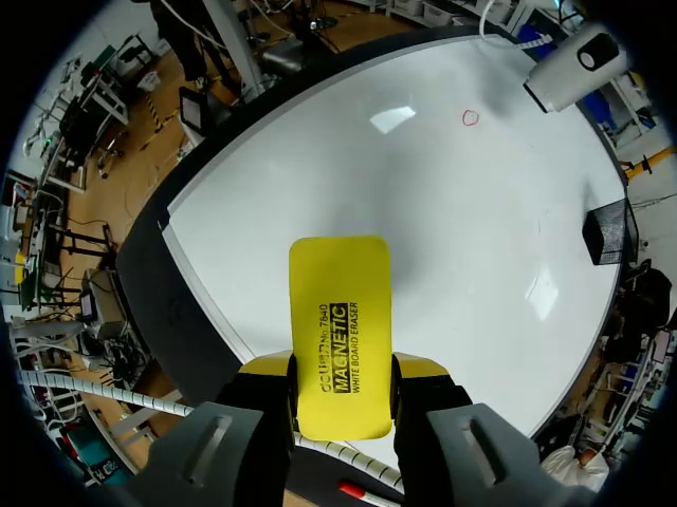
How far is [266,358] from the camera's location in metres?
0.09

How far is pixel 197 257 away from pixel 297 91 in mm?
231

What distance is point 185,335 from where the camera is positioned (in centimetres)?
19.5

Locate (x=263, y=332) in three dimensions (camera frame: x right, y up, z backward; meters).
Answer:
(-0.075, -0.069, -0.191)

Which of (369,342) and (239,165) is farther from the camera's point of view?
(239,165)

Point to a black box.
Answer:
[605, 236]

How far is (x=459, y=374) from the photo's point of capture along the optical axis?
18.2cm

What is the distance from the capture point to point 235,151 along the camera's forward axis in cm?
21.0

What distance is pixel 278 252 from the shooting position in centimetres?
19.7

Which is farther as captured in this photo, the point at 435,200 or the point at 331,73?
the point at 331,73

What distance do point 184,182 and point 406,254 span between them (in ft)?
0.88

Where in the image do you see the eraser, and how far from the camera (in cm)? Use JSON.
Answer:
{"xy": [339, 318], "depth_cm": 9.1}

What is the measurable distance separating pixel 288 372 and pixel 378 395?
40mm

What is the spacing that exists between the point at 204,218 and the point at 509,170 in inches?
14.02

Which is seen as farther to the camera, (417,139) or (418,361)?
(417,139)

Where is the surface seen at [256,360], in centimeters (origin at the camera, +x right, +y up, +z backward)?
(-3.8, -4.4, -8.4)

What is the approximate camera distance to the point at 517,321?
7.26 inches

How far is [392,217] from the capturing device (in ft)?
0.65

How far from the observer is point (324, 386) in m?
0.09
